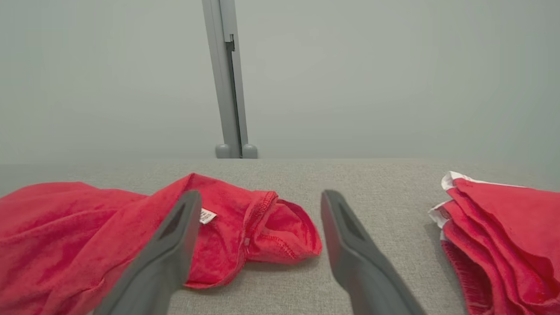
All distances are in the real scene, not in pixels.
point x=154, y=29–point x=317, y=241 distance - 62.8 cm
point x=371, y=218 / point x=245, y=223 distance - 14.7 cm
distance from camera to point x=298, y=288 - 23.4 cm
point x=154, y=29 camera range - 66.2 cm
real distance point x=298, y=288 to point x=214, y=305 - 6.8 cm
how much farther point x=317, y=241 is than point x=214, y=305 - 4.8 cm
